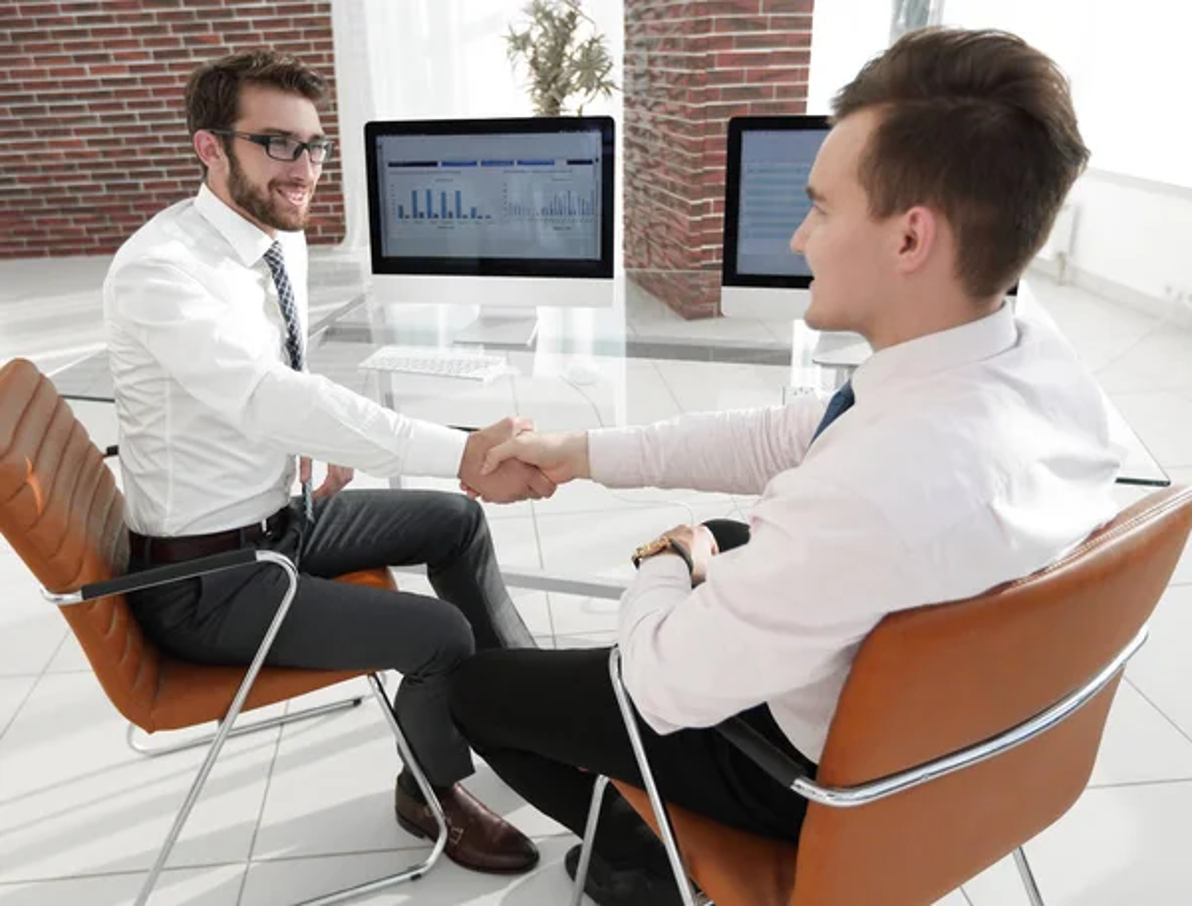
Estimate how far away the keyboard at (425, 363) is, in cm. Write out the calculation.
Edge pixels: (369, 356), (507, 368)
Real size ≈ 32.0 cm
Size in pixels = sqrt((507 - 369)^2 + (368 - 356)^2) = 139 px
Focal length ≈ 970 px
Distance = focal length * real size / size in pixels = 970 * 32.0 / 139 = 223.3 cm
